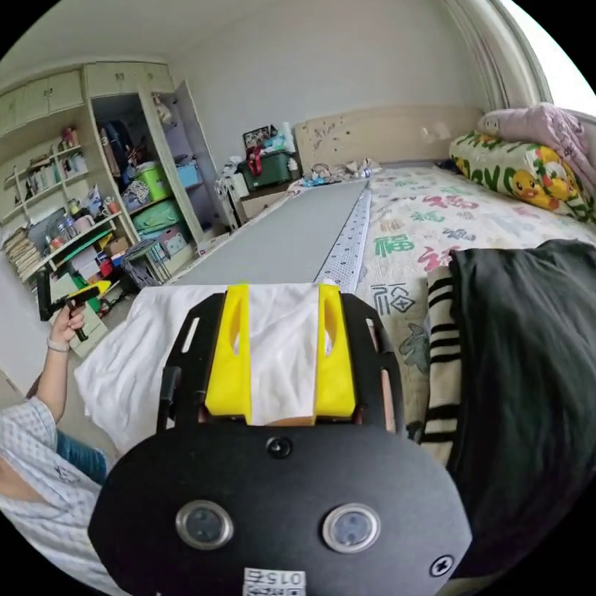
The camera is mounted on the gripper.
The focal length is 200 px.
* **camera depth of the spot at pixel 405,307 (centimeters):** 32.6
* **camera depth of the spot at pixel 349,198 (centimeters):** 96.8
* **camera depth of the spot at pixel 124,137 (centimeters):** 147.3
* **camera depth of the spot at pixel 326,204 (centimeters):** 96.5
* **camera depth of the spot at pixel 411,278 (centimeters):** 37.5
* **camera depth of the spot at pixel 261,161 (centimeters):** 195.1
